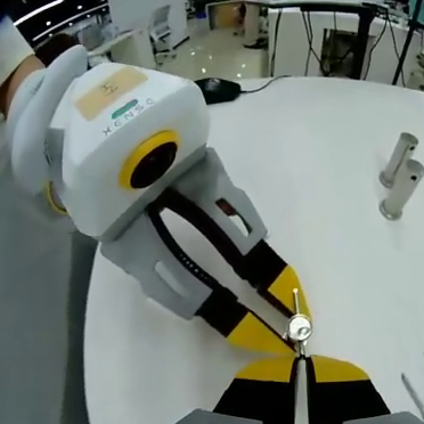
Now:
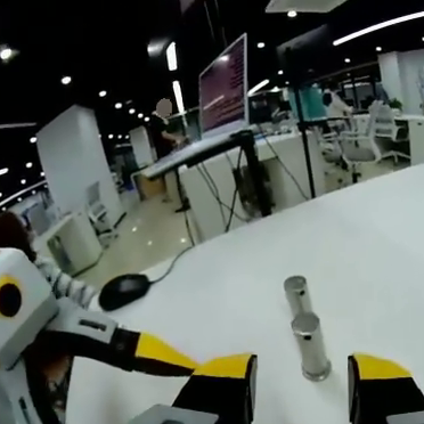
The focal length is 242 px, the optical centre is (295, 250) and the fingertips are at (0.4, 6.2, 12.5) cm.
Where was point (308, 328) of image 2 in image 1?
[417, 171]
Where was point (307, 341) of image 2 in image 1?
[411, 180]
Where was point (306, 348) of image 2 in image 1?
[403, 187]
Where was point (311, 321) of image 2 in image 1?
[420, 168]
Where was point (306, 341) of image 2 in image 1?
[410, 180]
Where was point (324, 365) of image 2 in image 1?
[399, 211]
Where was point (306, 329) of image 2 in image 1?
[415, 171]
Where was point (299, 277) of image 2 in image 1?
[412, 136]
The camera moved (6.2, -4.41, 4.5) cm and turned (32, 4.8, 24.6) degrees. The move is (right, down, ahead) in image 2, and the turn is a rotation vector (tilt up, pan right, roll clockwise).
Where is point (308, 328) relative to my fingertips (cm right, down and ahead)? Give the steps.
Match in image 1: (417, 171)
Lens distortion: too large to triangulate
Depth by eye ≈ 15.3 cm
Right of the camera ≈ 0.8 cm
Down from the camera ≈ 5.2 cm
Offset = (right, down, depth) - fingertips = (0.8, 5.2, 15.3) - (0.4, 6.2, 12.5) = (0.4, -1.0, 2.8) cm
Would closing now pinch that exact spot? no
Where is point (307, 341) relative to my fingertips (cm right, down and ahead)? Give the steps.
Match in image 1: (411, 180)
Lens distortion: too large to triangulate
Depth by eye ≈ 15.3 cm
Right of the camera ≈ 0.8 cm
Down from the camera ≈ 6.1 cm
Offset = (right, down, depth) - fingertips = (0.8, 6.1, 15.3) - (0.4, 6.2, 12.5) = (0.4, -0.1, 2.8) cm
Would closing now pinch that exact spot? no
